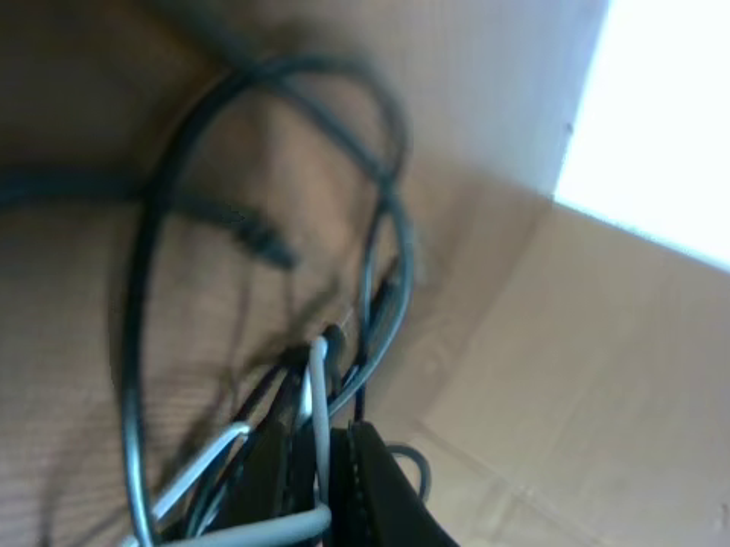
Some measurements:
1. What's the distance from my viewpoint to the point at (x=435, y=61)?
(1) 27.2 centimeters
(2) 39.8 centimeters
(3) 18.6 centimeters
3
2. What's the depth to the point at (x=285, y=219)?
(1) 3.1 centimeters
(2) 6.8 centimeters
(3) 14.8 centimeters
3
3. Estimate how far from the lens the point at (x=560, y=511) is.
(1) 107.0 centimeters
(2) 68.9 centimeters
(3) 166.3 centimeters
2
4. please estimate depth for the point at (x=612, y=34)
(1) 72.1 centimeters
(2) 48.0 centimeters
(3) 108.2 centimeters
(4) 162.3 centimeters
2
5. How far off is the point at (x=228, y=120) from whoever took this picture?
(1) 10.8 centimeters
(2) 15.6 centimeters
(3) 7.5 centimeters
1
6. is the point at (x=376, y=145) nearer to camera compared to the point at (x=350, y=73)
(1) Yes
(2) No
2
